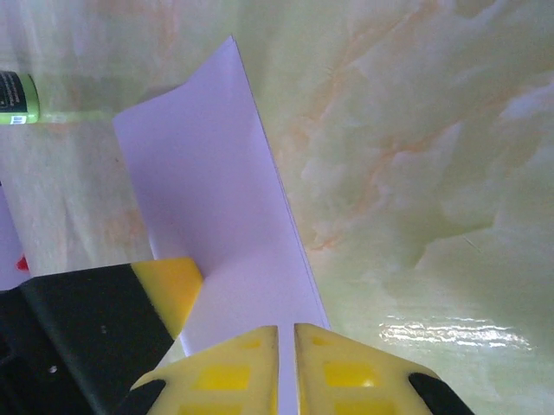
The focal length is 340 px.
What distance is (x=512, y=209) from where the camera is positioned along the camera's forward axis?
3.36 inches

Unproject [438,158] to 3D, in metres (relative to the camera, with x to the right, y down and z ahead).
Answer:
(0.045, -0.014, 0.095)

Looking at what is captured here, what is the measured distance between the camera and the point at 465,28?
0.275ft

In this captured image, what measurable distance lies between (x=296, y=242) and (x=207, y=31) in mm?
100

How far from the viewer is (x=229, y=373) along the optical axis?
7.2 cm

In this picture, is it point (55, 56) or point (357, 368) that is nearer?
point (357, 368)

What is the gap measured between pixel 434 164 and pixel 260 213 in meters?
0.077

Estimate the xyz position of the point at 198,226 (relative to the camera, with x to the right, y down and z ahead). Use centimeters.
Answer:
(-4.4, 1.0, 18.5)

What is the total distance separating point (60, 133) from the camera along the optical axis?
309 millimetres

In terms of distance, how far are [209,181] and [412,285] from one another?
4.19 inches

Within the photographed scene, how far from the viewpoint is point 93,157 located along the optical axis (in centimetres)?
26.6

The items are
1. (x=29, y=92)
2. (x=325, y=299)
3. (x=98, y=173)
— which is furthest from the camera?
(x=29, y=92)

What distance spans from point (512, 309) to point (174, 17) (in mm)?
179

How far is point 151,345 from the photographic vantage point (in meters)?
0.130

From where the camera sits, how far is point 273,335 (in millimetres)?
82

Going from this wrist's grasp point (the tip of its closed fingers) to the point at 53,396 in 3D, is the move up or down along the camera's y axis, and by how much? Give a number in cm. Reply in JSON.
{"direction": "down", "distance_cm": 2.9}

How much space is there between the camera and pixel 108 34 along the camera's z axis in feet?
0.680

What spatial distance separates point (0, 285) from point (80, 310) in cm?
65.4

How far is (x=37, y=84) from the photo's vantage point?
0.322 meters

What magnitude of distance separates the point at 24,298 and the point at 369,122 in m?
0.132

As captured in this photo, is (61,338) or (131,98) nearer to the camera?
(61,338)

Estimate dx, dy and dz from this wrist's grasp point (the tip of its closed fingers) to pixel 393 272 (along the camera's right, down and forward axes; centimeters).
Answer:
(3.6, -1.5, 1.9)

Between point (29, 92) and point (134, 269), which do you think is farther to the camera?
point (29, 92)

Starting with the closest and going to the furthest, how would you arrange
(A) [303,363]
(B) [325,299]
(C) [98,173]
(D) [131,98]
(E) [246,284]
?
(A) [303,363] → (B) [325,299] → (E) [246,284] → (D) [131,98] → (C) [98,173]

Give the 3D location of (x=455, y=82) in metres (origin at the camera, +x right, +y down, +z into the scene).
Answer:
(0.046, -0.033, 0.088)

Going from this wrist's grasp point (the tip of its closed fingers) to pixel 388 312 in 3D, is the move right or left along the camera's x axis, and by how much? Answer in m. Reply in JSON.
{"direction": "right", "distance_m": 0.036}

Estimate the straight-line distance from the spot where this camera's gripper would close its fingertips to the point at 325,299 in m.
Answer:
0.045
